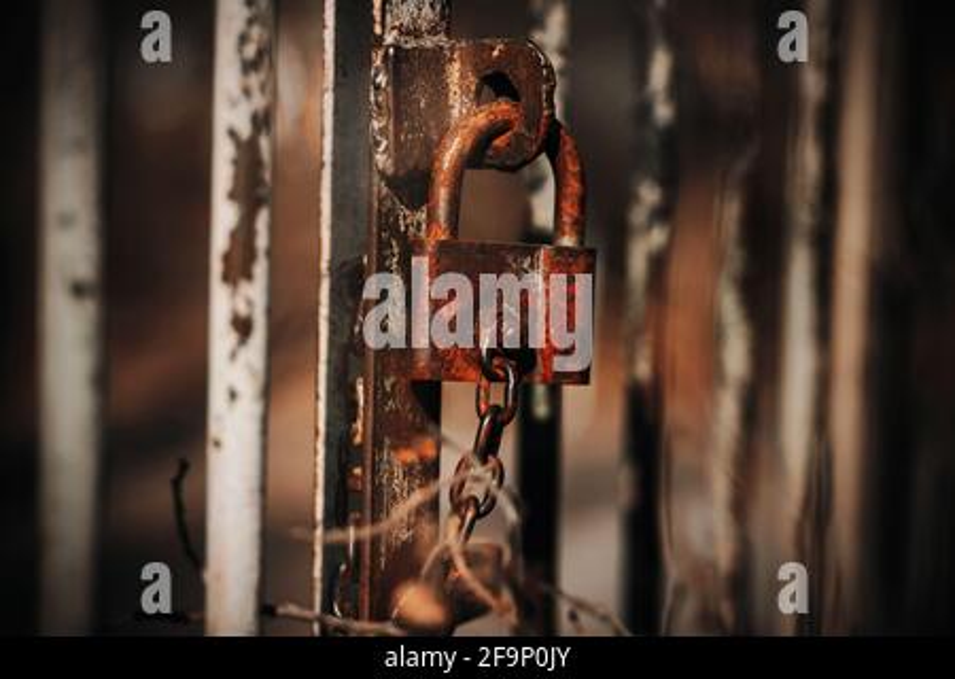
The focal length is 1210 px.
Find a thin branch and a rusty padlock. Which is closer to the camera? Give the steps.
Thin branch: at (183, 516), depth ≈ 42.2 cm
Rusty padlock: at (501, 266), depth ≈ 34.9 cm
Depths: 34.9 < 42.2
Answer: rusty padlock
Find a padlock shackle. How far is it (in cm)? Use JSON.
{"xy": [476, 145], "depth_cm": 36.3}
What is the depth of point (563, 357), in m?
0.356
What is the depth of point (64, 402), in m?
0.426
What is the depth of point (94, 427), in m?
0.427
